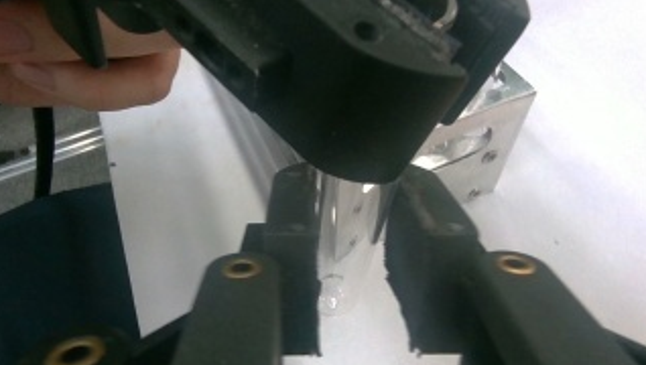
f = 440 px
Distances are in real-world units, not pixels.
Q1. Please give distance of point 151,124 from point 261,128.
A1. 78 mm

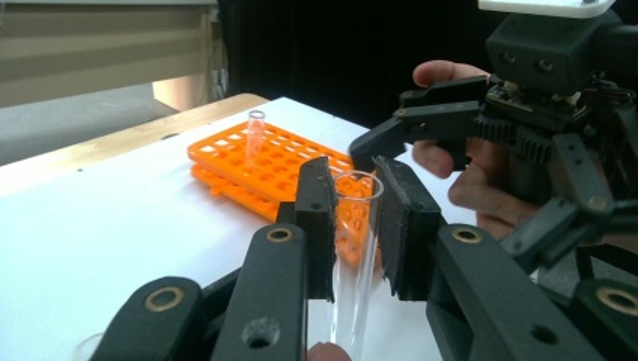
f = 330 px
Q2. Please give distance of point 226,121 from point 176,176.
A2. 182 mm

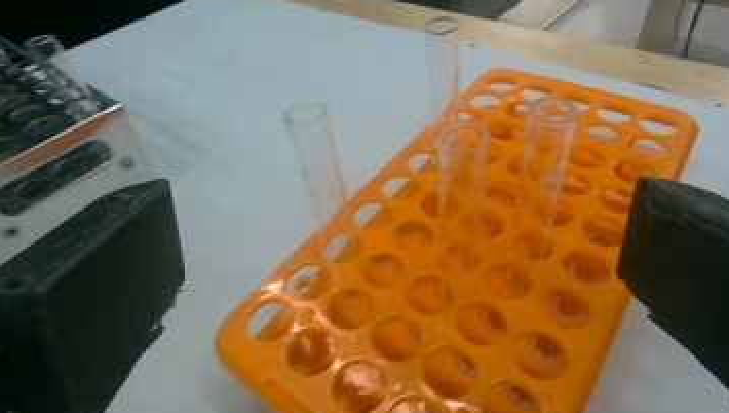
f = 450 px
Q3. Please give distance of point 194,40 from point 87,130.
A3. 282 mm

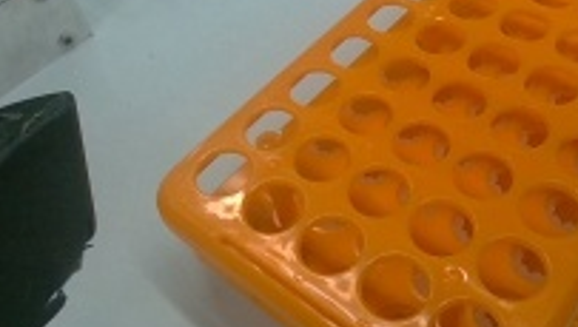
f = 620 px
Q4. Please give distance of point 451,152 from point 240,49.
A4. 153 mm

